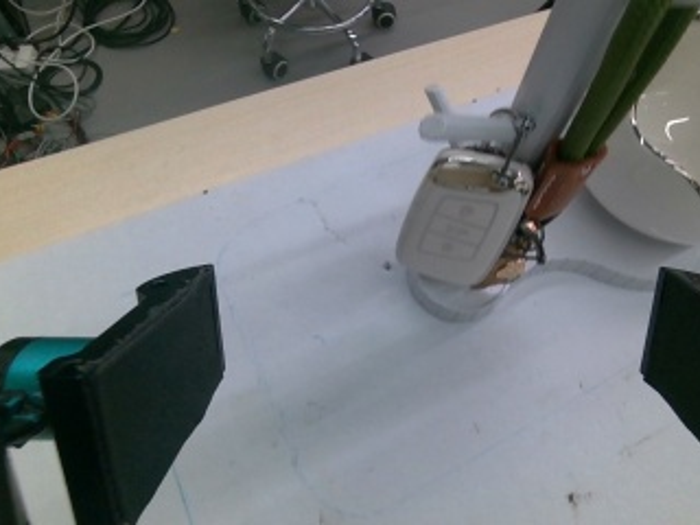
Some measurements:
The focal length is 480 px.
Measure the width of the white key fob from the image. 1.5 inches.
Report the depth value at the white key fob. 6.7 inches.
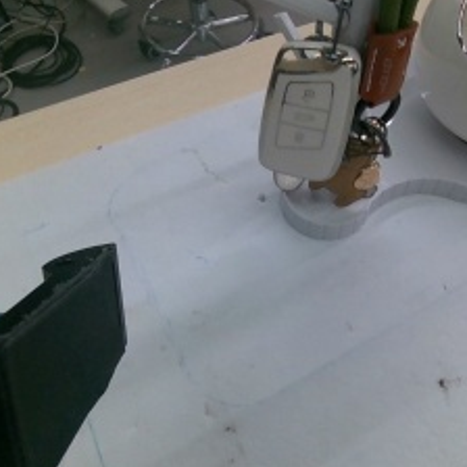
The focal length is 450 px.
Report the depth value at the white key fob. 7.4 inches.
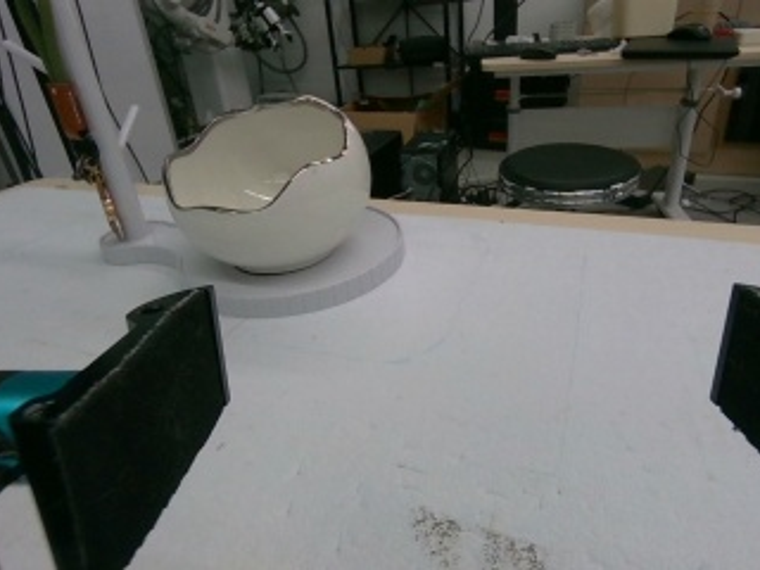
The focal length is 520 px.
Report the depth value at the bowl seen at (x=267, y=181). 15.3 inches.
